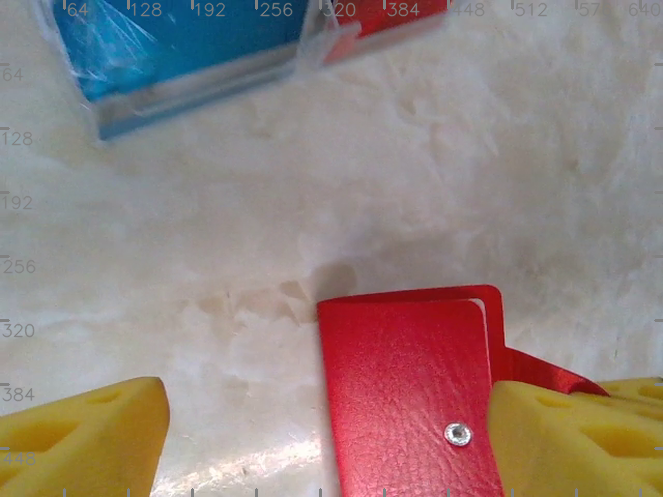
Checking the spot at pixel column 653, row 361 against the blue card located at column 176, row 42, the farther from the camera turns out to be the spot at pixel column 653, row 361.
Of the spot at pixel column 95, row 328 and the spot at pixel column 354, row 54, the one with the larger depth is the spot at pixel column 354, row 54.
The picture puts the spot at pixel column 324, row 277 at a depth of 19.3 centimeters.
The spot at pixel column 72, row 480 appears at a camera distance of 6.1 centimeters.
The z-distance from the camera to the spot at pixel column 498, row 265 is 25.2 centimeters.
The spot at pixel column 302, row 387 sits 18.7 centimeters from the camera.
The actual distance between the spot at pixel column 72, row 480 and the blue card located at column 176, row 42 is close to 12.3 centimeters.
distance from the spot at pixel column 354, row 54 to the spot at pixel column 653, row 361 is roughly 36.0 centimeters
